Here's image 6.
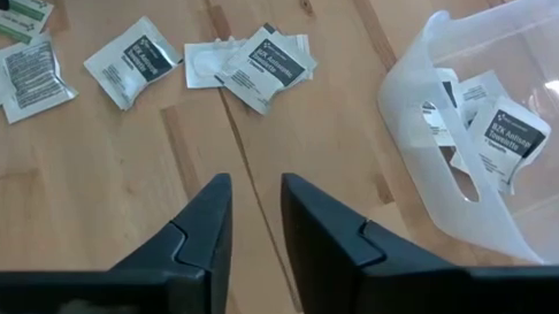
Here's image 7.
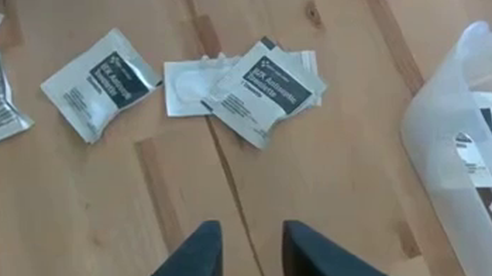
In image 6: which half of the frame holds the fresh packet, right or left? left
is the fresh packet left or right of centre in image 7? left
